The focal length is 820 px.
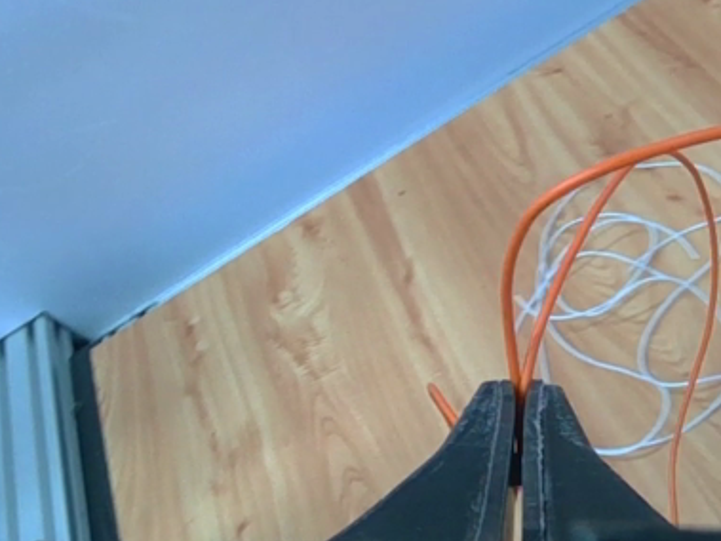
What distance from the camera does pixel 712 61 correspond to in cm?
55.0

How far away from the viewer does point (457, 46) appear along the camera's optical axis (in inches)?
26.31

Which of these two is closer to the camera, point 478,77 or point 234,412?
point 234,412

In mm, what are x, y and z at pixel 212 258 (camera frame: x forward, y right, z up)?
(750, -123, 10)

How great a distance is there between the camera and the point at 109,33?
0.60 metres

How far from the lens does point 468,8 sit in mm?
648

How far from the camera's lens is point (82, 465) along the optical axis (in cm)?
64.5

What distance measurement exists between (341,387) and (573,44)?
0.32m

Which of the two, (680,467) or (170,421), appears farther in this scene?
(170,421)

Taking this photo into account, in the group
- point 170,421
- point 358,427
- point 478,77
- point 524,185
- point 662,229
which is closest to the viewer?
point 662,229

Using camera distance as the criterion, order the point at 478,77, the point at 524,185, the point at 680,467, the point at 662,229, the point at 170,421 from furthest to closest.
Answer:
the point at 478,77
the point at 170,421
the point at 524,185
the point at 662,229
the point at 680,467

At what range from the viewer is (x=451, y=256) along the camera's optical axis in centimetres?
57.4

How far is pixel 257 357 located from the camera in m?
0.61

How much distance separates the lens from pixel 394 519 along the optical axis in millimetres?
85

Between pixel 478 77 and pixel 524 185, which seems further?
pixel 478 77

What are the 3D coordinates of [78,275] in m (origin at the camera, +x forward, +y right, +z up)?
(0.733, -0.226, -0.005)

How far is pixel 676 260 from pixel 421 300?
0.574 ft

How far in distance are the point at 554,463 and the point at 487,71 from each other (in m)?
0.63

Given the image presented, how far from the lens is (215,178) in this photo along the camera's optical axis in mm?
697

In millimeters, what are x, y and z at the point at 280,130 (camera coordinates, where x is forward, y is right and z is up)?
(680, -59, 111)

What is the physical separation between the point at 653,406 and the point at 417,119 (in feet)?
1.16

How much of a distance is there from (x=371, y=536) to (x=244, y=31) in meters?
0.58

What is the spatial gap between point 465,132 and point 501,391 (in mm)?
515
